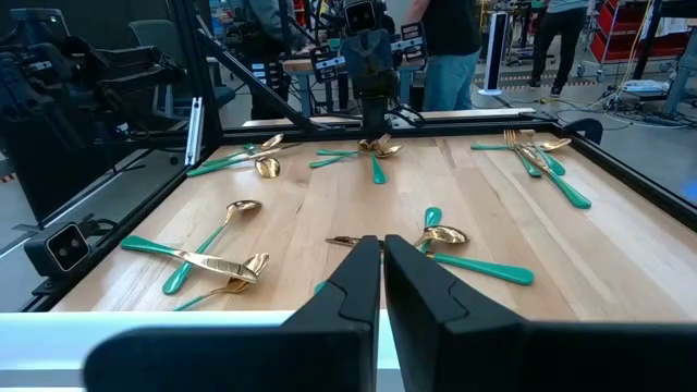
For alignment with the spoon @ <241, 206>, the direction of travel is left.
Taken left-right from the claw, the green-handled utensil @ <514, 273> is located 16 cm right.
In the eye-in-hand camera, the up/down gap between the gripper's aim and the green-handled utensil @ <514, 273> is 15 cm down.
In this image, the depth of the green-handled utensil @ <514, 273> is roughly 37 cm.
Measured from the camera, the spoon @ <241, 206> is 52 cm away.
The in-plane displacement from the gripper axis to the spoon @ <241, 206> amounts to 17 cm left and 14 cm down.
